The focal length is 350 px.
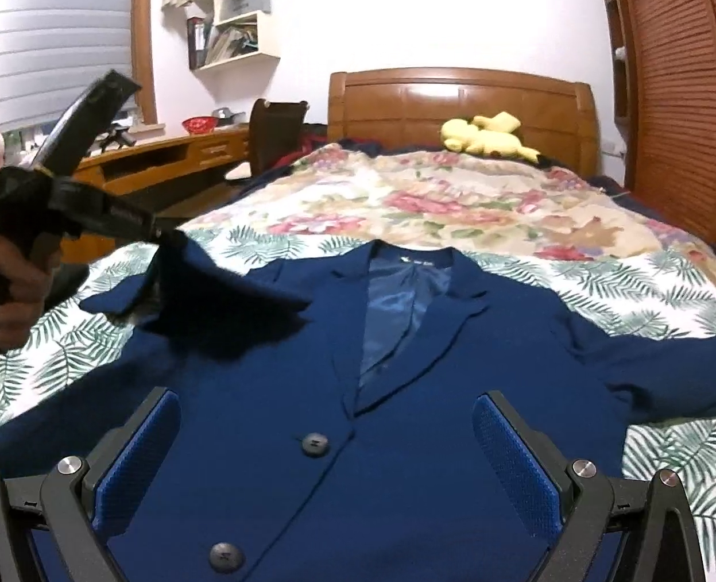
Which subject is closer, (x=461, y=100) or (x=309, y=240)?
(x=309, y=240)

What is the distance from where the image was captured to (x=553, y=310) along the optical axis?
14.56 inches

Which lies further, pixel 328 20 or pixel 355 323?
pixel 328 20

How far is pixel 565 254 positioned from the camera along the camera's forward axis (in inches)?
22.69

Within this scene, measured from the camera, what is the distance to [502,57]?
1.477 metres

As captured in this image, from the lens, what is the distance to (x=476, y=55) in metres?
1.518

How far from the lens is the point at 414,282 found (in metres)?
0.455

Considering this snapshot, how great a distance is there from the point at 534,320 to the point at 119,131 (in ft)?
5.453

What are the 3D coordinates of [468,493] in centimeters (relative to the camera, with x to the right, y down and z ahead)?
(7.1, 12.4, 18.5)

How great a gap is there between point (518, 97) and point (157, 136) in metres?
1.964

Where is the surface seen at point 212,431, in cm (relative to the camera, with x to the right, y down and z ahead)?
(-10.4, 10.3, 22.8)

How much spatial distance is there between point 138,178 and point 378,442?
1.427 meters

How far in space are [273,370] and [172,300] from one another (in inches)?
5.59

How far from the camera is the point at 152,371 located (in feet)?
0.926

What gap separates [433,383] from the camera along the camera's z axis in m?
0.294

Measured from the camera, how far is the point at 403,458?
217 millimetres

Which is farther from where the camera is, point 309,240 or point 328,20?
point 328,20

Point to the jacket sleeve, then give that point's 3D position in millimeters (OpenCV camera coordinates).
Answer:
[221, 305], at (-151, 16, 374)
